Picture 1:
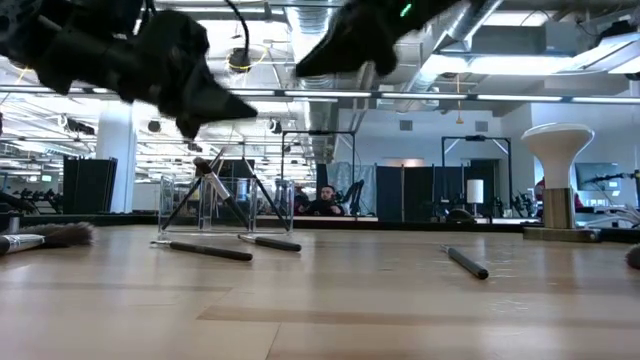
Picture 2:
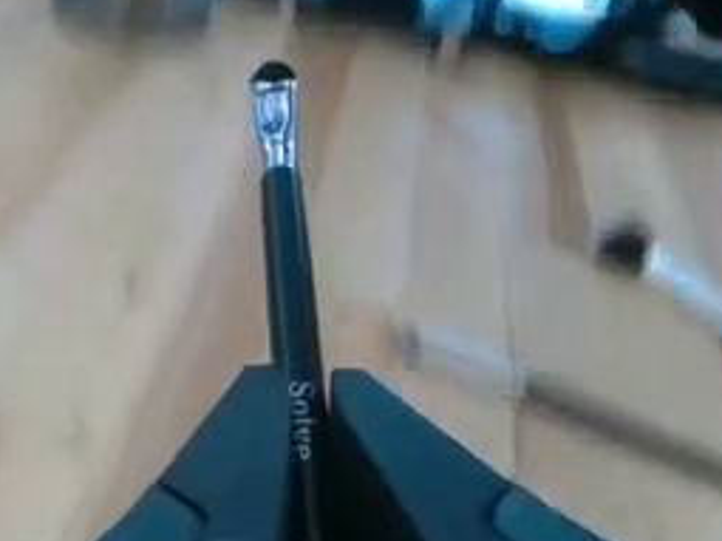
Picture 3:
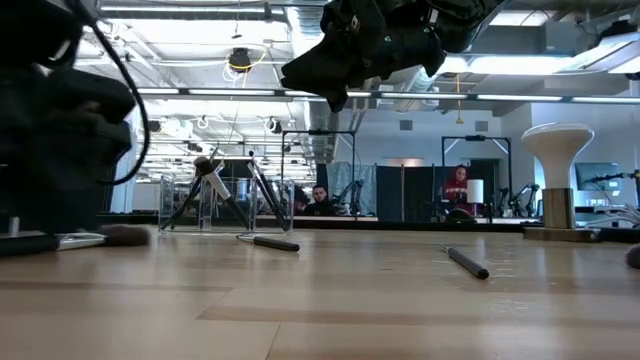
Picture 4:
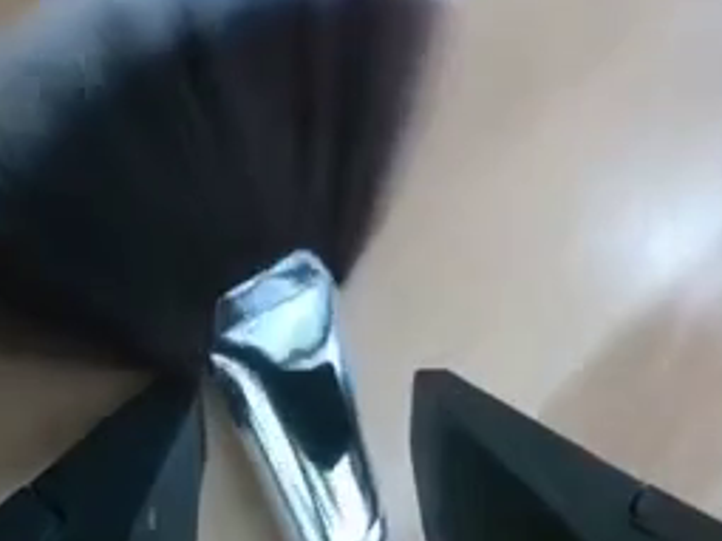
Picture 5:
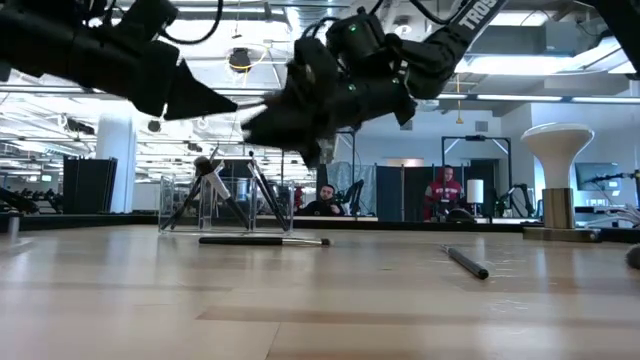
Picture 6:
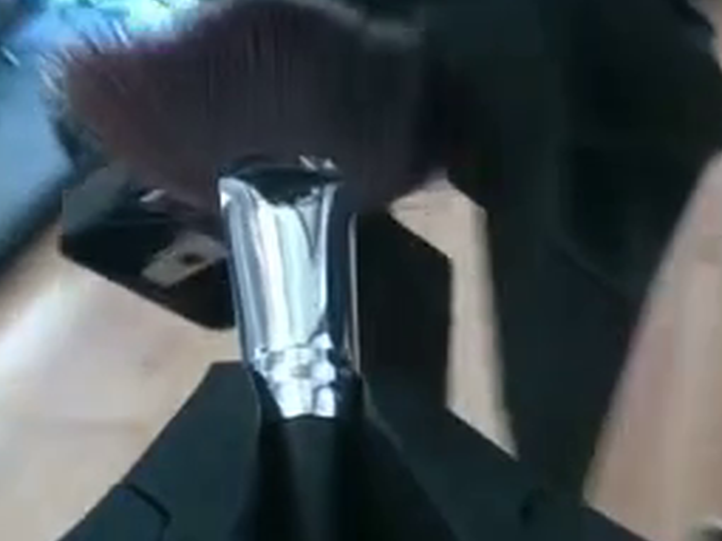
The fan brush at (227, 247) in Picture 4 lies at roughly 11.5 centimetres from the camera.
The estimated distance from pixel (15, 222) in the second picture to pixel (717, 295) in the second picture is 30.5 centimetres.
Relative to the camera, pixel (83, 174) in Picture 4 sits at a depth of 10.2 centimetres.
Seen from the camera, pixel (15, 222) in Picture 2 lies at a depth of 35.5 centimetres.
